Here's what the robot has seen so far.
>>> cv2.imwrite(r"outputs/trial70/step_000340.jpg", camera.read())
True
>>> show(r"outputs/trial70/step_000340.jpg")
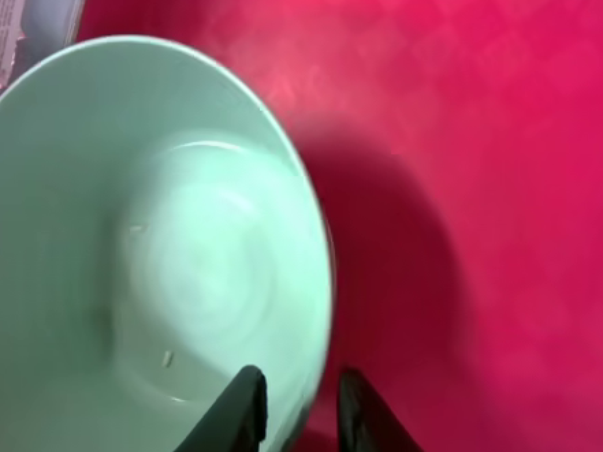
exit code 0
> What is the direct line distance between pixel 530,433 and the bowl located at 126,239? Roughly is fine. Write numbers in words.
one hundred thirty-seven millimetres
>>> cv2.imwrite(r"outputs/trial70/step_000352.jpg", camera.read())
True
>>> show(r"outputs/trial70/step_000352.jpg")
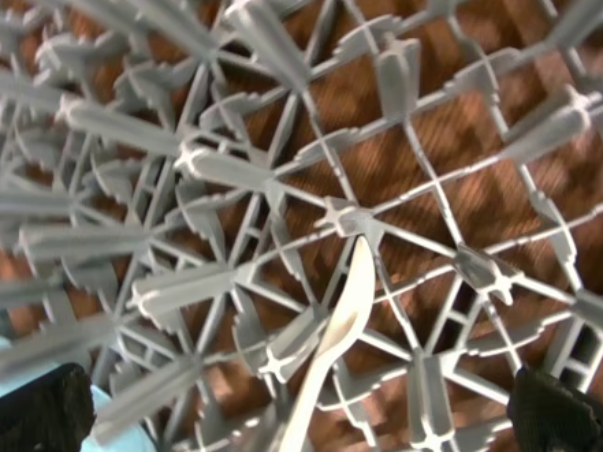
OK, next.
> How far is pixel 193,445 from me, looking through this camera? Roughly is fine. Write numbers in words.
two hundred twenty-nine millimetres
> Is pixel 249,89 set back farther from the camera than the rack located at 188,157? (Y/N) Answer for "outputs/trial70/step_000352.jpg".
Y
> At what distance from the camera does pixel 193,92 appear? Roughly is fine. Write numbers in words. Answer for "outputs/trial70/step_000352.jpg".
two hundred thirty millimetres
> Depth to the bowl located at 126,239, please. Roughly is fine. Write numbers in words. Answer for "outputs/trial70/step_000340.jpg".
one hundred fifty-six millimetres
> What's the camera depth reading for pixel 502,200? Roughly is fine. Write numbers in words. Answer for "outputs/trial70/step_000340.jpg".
one hundred twenty millimetres
